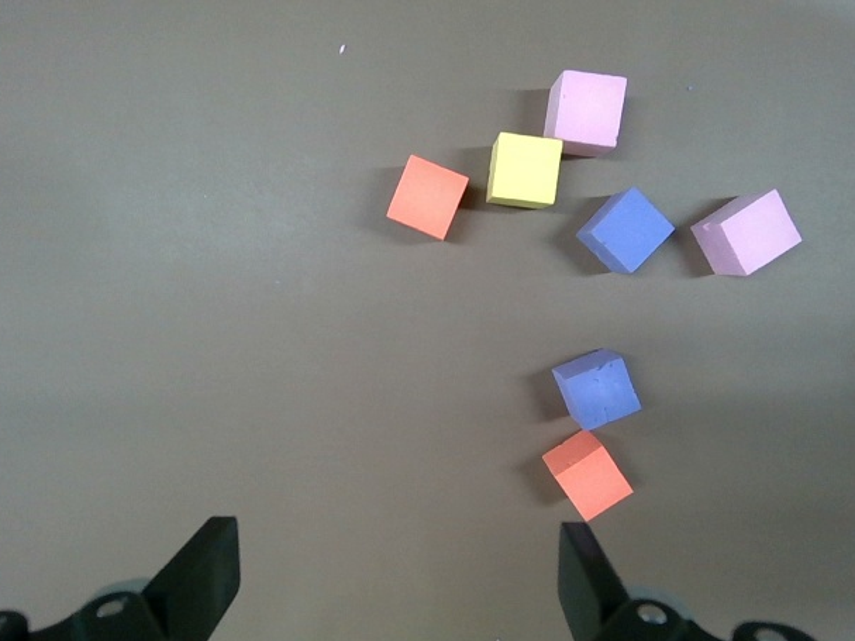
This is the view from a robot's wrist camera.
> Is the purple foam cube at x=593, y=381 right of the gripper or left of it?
right
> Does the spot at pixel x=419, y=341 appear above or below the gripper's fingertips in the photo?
Above.
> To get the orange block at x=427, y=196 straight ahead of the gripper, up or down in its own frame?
up
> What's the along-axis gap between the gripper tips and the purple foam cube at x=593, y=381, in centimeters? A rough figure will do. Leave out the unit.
38
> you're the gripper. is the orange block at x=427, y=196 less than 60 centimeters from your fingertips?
Yes.
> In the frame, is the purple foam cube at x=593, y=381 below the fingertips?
No.
